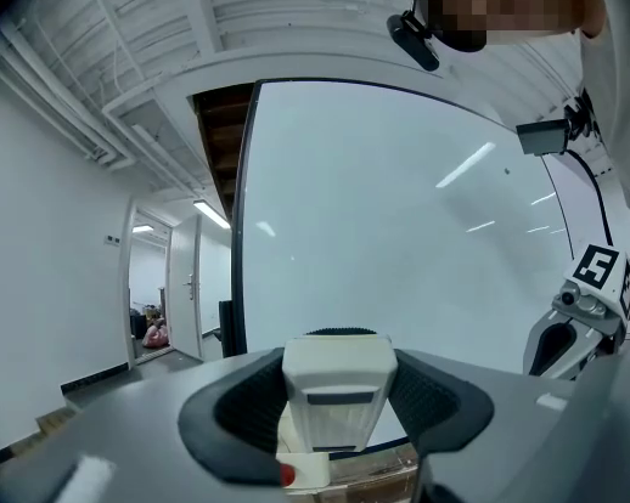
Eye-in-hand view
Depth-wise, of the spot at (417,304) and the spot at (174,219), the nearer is the spot at (417,304).
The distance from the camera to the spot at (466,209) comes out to 33.3 cm.
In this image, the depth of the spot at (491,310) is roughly 28.6 cm.
